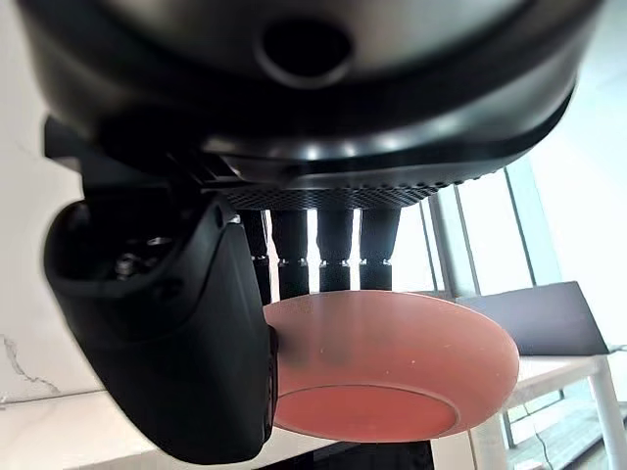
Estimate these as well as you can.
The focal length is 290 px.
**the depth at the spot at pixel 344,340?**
roughly 98 millimeters

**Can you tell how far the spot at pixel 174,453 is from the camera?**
roughly 66 millimeters

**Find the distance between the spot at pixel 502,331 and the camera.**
roughly 107 millimeters

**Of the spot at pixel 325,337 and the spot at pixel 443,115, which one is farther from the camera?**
the spot at pixel 325,337

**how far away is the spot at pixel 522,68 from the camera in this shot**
roughly 43 millimeters

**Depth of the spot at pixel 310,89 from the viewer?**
roughly 45 millimeters

